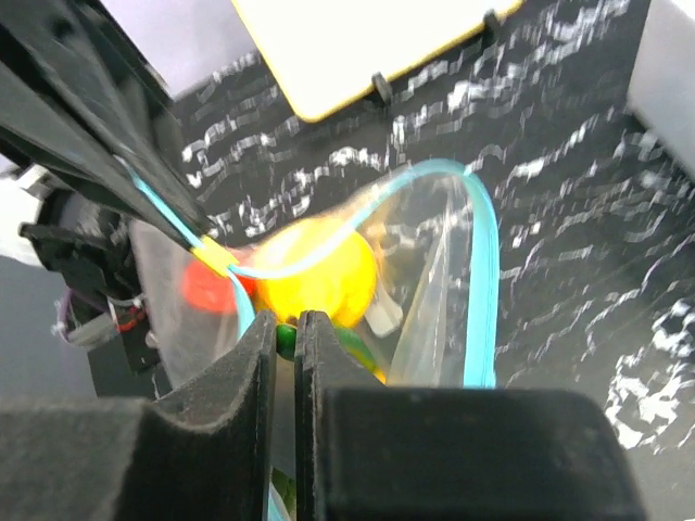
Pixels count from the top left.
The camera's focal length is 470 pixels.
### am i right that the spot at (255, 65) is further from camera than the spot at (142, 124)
yes

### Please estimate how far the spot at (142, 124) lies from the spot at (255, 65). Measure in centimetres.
Straight line: 50.6 centimeters.

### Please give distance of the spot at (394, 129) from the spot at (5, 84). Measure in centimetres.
My estimate is 42.4 centimeters.

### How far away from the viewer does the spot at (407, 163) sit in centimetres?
Depth: 50.1 centimeters.

